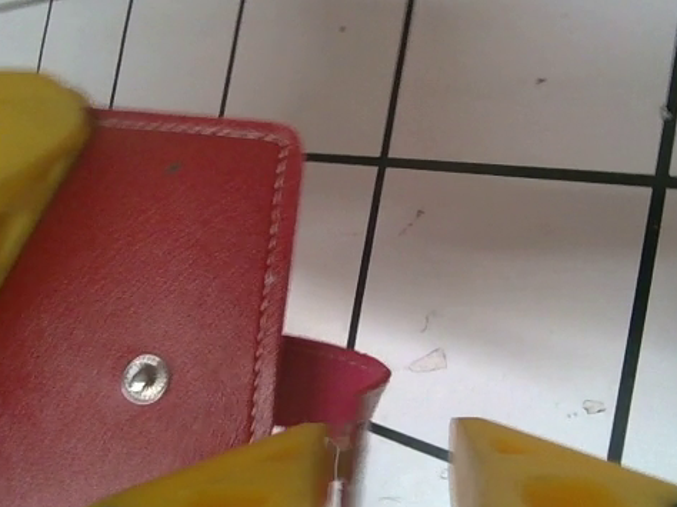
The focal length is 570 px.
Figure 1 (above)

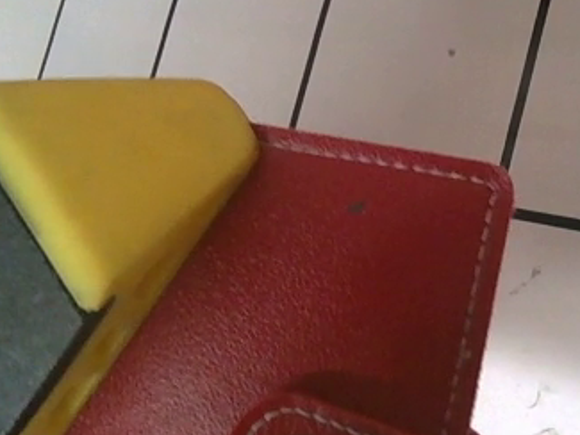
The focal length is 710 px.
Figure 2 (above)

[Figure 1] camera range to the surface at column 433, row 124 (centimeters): 21
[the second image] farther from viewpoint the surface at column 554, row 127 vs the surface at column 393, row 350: surface at column 554, row 127
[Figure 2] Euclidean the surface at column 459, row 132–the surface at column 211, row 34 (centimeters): 15
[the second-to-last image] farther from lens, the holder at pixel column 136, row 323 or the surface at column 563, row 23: surface at column 563, row 23
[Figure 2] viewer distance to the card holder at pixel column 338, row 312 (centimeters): 11
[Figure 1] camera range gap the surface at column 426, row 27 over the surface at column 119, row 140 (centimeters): 10
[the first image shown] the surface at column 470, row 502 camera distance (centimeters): 8
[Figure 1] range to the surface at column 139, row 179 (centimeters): 11
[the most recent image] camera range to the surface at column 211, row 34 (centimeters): 35
